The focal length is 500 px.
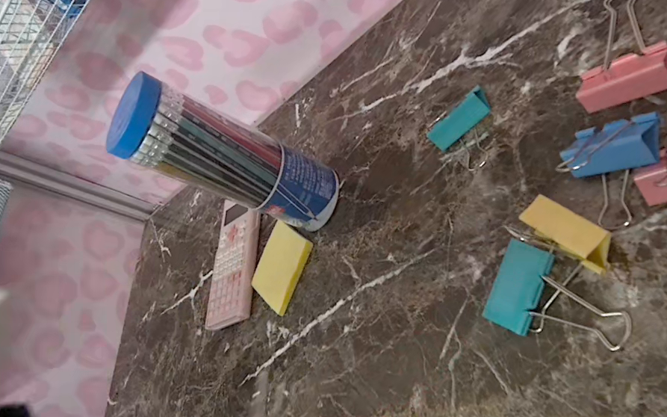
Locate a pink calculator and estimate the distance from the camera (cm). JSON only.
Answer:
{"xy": [233, 266], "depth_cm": 60.5}

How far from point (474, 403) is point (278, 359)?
0.759 feet

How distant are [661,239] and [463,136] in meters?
0.169

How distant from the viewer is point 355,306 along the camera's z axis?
437 millimetres

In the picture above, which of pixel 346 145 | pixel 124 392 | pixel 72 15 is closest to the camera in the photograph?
pixel 72 15

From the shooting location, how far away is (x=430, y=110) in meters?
0.437

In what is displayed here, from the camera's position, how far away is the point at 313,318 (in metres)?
0.478

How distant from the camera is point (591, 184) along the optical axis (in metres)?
0.302

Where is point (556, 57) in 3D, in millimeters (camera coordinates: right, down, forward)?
(161, -102, 350)

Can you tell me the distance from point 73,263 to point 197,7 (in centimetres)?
52.8

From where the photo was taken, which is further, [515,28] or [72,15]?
[72,15]

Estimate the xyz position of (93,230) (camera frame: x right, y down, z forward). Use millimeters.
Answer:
(-437, 36, 953)

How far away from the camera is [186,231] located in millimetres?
800

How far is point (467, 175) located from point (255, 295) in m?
0.294

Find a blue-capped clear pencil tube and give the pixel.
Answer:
(222, 157)

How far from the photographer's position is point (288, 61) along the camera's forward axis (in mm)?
669

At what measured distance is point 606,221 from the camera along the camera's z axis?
288 millimetres

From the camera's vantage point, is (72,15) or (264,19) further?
(264,19)

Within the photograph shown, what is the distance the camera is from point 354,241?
18.34 inches
